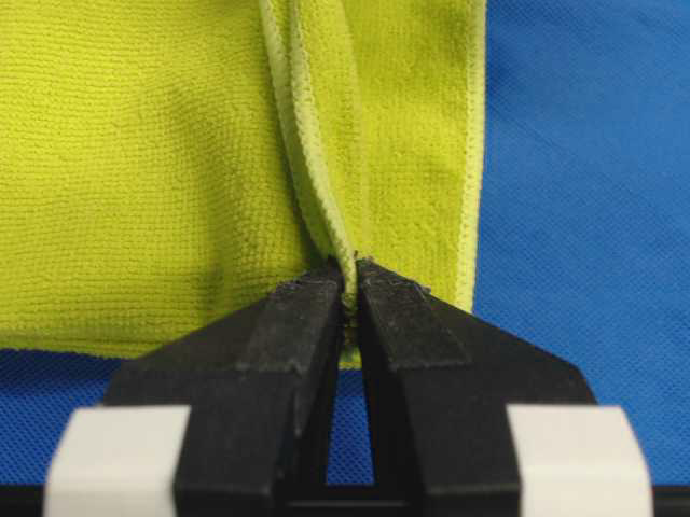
A string stretched from point <315, 206> to point <535, 194> would measure seven centimetres.
Of point <396, 313> and point <673, 298>, the more remote from the camera is point <673, 298>.
Judging by eye, point <628, 325> is nineteen centimetres from the camera.
